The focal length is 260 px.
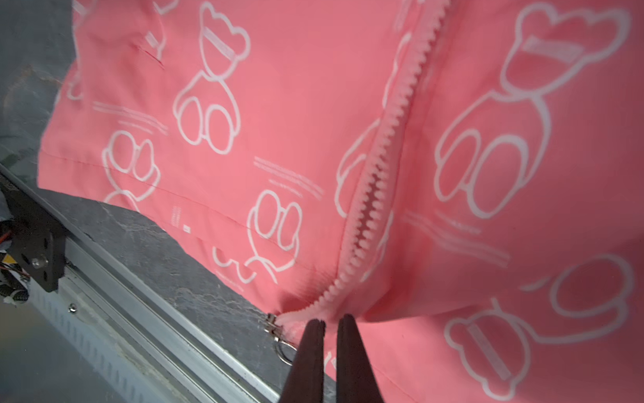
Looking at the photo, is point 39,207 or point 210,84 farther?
point 39,207

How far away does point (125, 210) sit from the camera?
0.662 ft

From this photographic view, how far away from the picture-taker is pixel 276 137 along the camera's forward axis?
12.0cm

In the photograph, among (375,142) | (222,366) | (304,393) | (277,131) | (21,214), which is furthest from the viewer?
(21,214)

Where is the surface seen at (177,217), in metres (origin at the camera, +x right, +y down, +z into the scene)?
(-0.088, 0.009, 0.162)

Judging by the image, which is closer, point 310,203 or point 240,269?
point 310,203

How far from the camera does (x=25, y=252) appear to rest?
0.258m

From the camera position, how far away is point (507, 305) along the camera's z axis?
0.097 m

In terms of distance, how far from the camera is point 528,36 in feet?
0.250

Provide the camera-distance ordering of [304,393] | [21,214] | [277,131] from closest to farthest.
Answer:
[304,393]
[277,131]
[21,214]

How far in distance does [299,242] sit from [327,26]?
8.7cm

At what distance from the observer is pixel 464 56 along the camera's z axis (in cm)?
8.4

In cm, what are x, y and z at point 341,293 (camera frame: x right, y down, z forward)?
(0.8, 3.6, 11.2)

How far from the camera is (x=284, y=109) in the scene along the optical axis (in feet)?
0.377

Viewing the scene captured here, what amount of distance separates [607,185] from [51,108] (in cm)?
34.6

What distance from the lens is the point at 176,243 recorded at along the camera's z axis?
0.605ft

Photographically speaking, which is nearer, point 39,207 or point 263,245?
point 263,245

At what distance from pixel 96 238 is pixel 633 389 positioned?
324 mm

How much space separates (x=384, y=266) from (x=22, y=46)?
0.333 metres

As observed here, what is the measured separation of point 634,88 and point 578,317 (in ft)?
0.226

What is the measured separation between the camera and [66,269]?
9.99 inches

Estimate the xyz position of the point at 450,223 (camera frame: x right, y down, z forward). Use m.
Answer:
(0.048, 0.008, 0.096)

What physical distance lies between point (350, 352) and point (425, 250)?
1.86 inches
